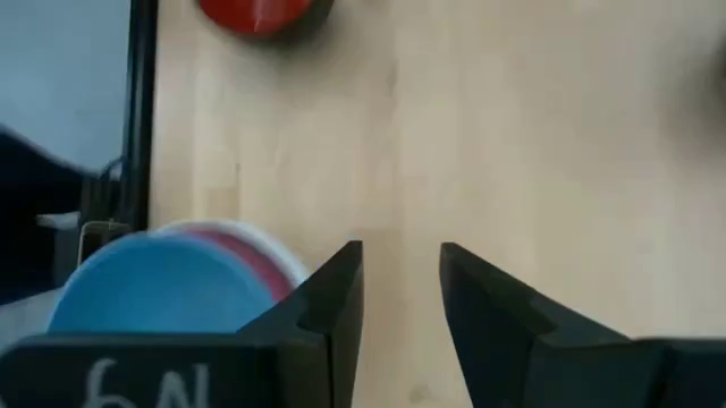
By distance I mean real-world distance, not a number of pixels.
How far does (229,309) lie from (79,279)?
8.7 cm

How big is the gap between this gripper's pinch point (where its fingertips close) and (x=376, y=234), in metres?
0.180

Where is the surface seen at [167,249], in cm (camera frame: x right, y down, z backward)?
(-11.5, 2.7, -21.6)

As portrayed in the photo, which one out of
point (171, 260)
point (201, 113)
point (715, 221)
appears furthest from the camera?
point (201, 113)

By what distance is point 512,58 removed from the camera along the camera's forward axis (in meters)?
0.287

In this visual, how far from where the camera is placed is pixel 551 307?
0.067 m

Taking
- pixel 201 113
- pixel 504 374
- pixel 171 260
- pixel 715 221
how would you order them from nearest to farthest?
pixel 504 374, pixel 171 260, pixel 715 221, pixel 201 113

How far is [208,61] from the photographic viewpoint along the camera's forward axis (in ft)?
1.107

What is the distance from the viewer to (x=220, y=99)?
0.330 metres

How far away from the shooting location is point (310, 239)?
0.980 ft

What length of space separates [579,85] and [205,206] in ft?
1.046

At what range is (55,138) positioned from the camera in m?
0.354

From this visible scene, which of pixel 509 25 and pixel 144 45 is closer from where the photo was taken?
pixel 509 25

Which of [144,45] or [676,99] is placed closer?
[676,99]

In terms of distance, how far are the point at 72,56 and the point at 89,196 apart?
0.575ft

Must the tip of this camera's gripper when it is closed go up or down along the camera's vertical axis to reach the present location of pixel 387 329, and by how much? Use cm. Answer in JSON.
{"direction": "down", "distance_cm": 7.7}

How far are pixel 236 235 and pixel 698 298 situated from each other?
1.011 ft

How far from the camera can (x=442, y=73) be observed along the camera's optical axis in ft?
0.971

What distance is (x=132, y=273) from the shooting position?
0.742 feet

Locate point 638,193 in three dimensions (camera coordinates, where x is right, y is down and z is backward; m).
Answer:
(0.197, -0.008, -0.259)

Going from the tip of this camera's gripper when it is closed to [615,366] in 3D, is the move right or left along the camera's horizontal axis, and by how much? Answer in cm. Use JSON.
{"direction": "right", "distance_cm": 1.9}

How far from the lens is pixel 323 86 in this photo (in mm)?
313

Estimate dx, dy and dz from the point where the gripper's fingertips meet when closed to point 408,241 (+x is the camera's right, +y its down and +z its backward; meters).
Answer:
(0.026, 0.011, -0.175)

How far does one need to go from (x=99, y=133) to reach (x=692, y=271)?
500 mm

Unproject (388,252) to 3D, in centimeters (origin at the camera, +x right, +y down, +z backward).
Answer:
(2.1, 3.8, -28.6)

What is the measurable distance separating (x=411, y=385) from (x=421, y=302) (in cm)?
6.2

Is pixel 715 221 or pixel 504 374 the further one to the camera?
pixel 715 221
